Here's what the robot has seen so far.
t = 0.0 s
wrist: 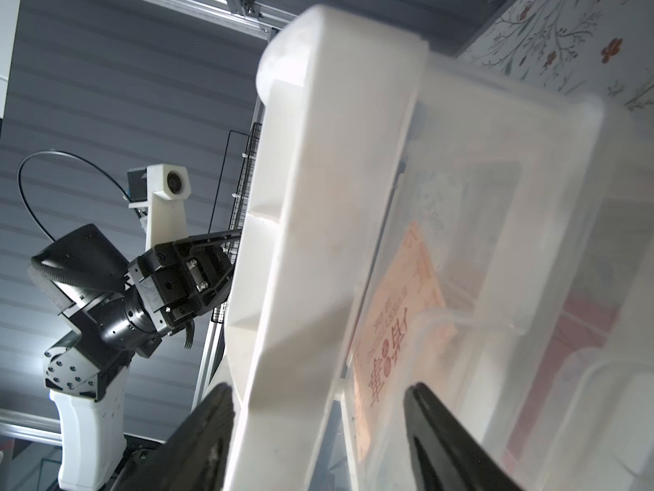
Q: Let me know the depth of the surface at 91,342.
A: about 28.0cm
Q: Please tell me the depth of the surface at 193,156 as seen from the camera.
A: about 61.3cm
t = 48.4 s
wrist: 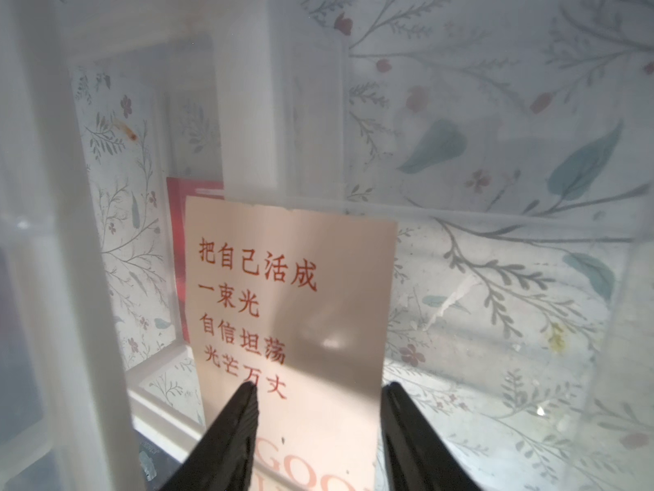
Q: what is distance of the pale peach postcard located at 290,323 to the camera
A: about 10.4cm
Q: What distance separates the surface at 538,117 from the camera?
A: about 12.2cm
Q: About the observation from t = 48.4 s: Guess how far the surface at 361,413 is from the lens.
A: about 9.7cm
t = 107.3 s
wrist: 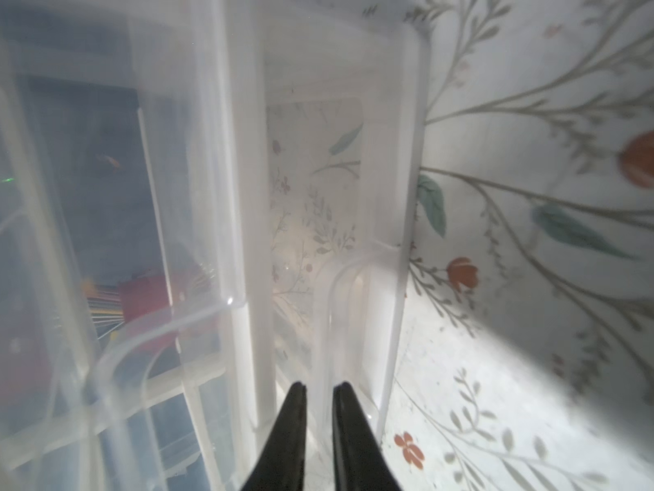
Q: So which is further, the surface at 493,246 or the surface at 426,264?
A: the surface at 426,264
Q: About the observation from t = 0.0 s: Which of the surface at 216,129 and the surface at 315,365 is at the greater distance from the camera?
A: the surface at 216,129
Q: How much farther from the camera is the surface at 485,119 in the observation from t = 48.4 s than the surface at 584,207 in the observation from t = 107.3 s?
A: 6.0cm
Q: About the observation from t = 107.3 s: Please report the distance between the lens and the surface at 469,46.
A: about 8.4cm
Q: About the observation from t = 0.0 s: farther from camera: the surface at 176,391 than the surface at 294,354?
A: yes
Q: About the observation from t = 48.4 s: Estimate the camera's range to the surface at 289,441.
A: about 11.6cm
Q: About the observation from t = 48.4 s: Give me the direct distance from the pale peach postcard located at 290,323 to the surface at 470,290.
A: about 10.2cm
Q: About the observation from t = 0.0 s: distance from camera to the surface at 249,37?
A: about 60.2cm
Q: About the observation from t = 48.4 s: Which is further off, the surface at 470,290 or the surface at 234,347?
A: the surface at 470,290
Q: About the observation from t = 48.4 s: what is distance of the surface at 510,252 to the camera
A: about 13.7cm
